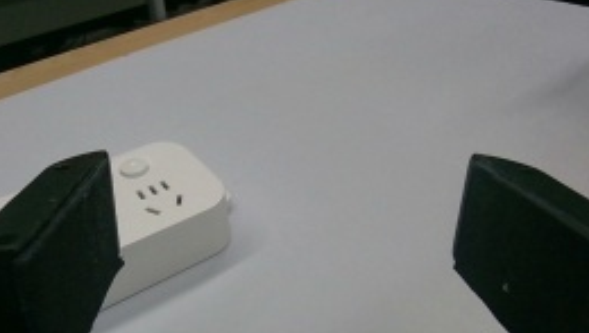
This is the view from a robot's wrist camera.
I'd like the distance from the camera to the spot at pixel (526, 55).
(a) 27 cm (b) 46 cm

b

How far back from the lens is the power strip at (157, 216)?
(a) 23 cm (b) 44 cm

a

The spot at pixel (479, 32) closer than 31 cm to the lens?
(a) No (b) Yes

a

